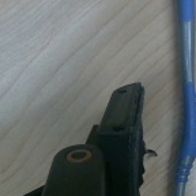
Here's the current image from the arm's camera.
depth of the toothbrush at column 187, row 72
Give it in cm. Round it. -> Estimated at 15 centimetres.
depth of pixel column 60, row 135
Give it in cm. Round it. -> Estimated at 16 centimetres.
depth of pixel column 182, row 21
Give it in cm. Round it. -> Estimated at 15 centimetres.
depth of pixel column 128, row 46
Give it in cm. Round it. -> Estimated at 16 centimetres.
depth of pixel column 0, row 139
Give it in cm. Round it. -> Estimated at 17 centimetres.
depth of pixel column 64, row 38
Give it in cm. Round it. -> Estimated at 16 centimetres.
